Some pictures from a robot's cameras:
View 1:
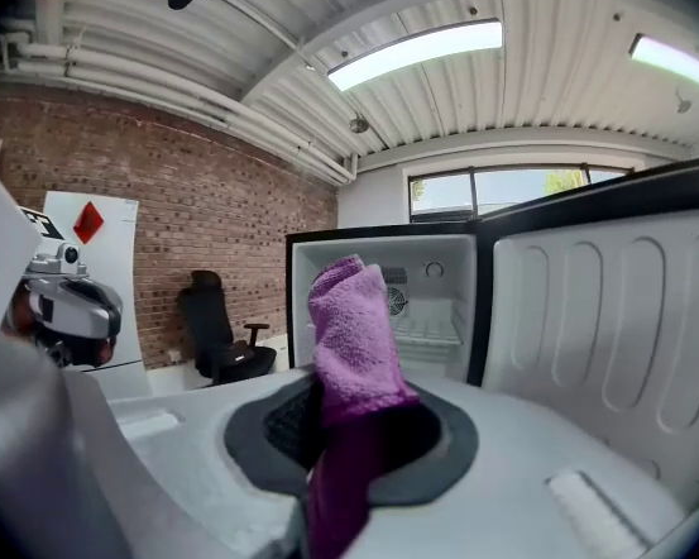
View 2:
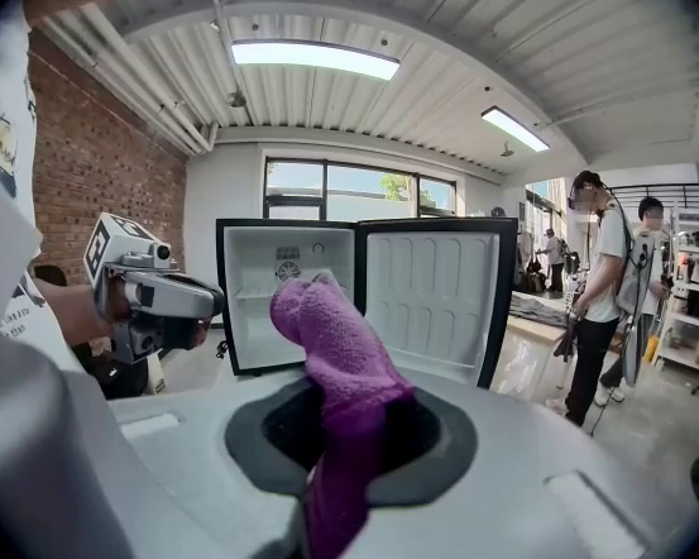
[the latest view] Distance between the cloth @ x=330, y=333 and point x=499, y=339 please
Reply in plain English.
It's about 0.460 m.
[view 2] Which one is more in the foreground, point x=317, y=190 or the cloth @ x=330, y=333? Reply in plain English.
Pretty sure it's the cloth @ x=330, y=333.
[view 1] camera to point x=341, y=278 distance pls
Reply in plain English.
0.105 m or so.
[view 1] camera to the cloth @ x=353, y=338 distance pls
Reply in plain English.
About 0.089 m.
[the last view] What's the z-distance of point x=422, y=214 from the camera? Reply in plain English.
3.240 m, roughly.
